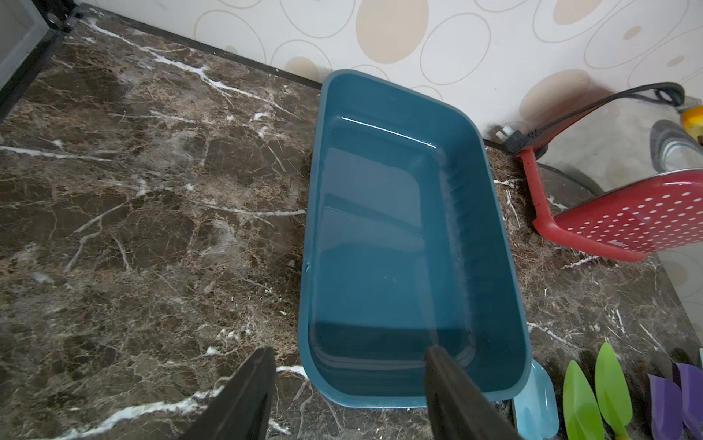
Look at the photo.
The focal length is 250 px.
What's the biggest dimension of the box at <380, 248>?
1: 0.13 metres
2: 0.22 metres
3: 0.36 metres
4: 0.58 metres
3
